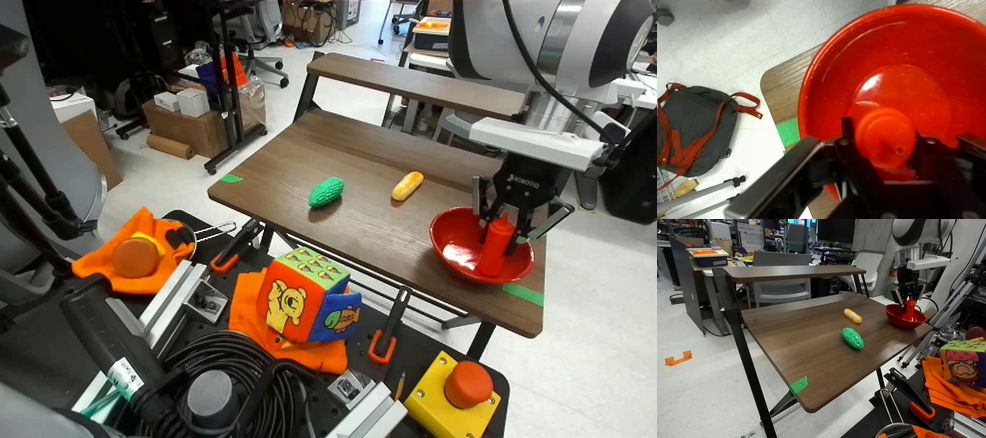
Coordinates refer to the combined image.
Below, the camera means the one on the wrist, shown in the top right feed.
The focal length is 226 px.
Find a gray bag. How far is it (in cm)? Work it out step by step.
Position in the image: (695, 120)
Edge pixels: (688, 177), (715, 90)
Size in pixels = √((715 − 688)² + (177 − 90)²) = 91 px
Actual size ≈ 39.4 cm
Distance = focal length × actual size / size in pixels = 226 × 39.4 / 91 = 97.9 cm
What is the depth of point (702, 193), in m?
0.89
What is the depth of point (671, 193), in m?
1.01
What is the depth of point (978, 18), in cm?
20.3
